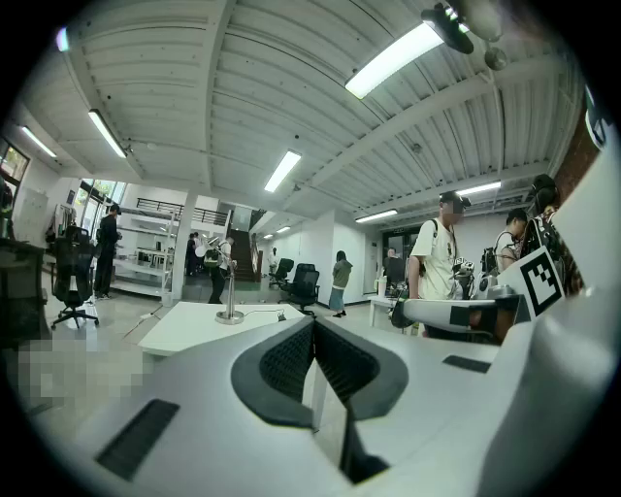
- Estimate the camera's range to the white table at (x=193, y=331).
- 0.46 metres
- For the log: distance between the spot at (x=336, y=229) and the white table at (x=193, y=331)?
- 3.84 metres
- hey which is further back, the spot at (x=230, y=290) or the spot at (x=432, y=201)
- the spot at (x=432, y=201)
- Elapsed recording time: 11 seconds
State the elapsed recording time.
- 11 seconds
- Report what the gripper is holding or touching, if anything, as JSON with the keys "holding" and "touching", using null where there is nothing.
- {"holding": null, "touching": null}
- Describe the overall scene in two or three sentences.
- A wide fisheye view shows a bright indoor workspace with a ribbed white ceiling, long lights and a pale floor. Several people are standing around the room among office chairs, shelves and white tables. The gripper's dark, textured jaws are in the foreground.
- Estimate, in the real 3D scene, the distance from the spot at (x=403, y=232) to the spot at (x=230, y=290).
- 5.55 metres
